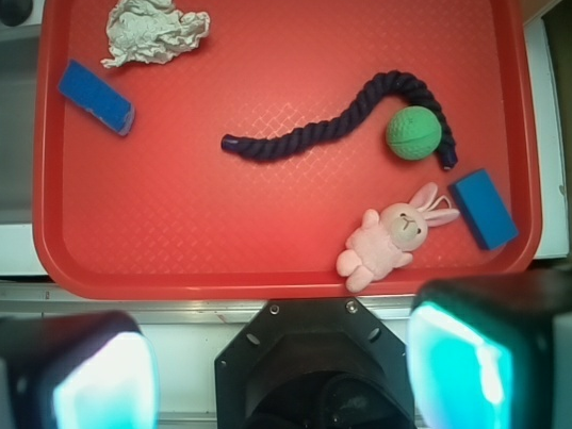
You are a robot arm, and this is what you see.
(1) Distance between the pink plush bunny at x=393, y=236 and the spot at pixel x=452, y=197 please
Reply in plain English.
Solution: The distance of the pink plush bunny at x=393, y=236 from the spot at pixel x=452, y=197 is about 0.077m.
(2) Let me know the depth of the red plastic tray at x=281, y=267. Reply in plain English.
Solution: From the lens, the red plastic tray at x=281, y=267 is about 0.288m away.
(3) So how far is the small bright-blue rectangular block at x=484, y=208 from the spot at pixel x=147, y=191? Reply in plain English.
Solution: The distance separating the small bright-blue rectangular block at x=484, y=208 and the spot at pixel x=147, y=191 is roughly 0.275m.
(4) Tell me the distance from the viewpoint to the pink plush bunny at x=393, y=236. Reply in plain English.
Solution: The distance from the camera to the pink plush bunny at x=393, y=236 is 0.260m.
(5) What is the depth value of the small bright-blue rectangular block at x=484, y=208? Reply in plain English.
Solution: Relative to the camera, the small bright-blue rectangular block at x=484, y=208 sits at a depth of 0.281m.
